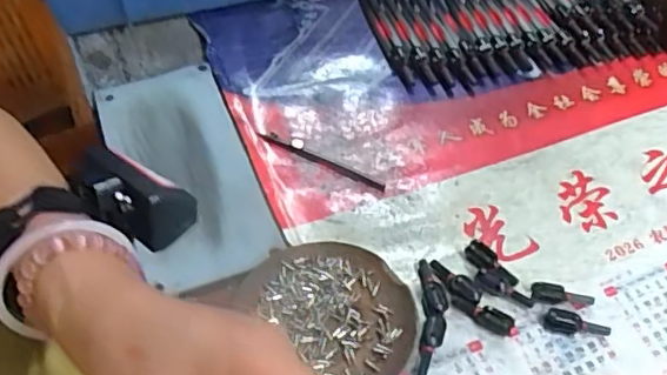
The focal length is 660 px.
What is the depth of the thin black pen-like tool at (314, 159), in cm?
50.2
